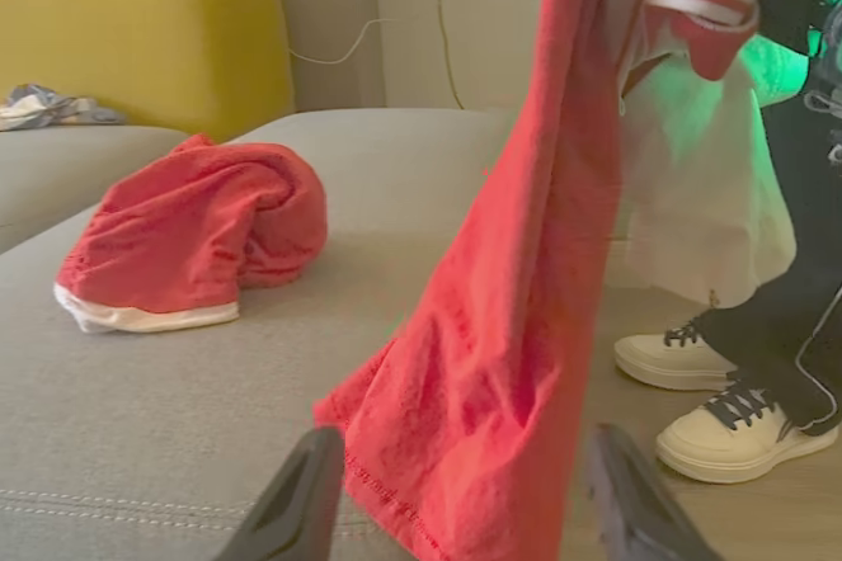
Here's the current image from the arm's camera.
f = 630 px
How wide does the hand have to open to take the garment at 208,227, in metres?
0.110 metres
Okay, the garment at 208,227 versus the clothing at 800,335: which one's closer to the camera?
the garment
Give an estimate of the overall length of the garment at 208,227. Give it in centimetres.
18.4 centimetres
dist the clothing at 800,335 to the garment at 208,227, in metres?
0.664 metres
